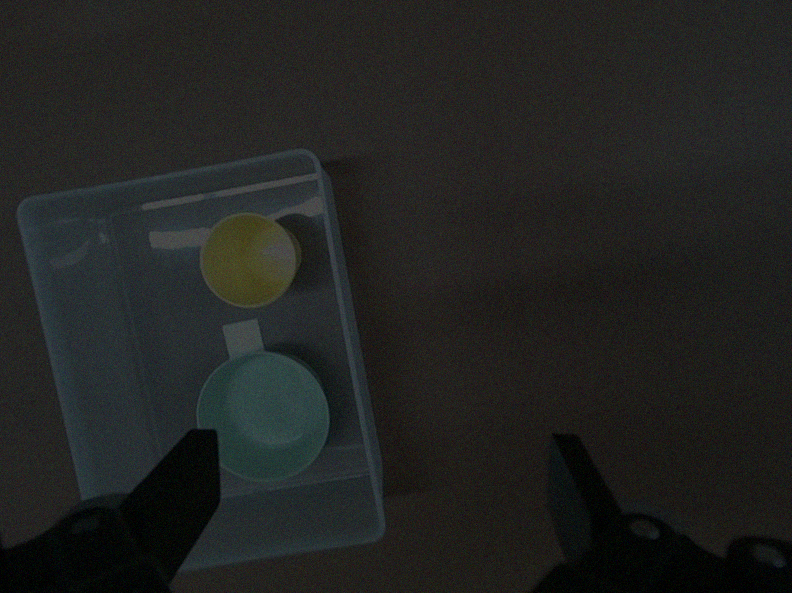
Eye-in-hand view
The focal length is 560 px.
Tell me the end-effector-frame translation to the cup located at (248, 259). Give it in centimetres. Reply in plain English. Looks like 15.0 cm to the left, 2.4 cm up and 35.5 cm forward.
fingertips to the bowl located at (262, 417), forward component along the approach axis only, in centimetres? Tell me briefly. Around 36.9 cm forward.
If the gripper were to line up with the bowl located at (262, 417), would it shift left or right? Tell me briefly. From what I can see, left.
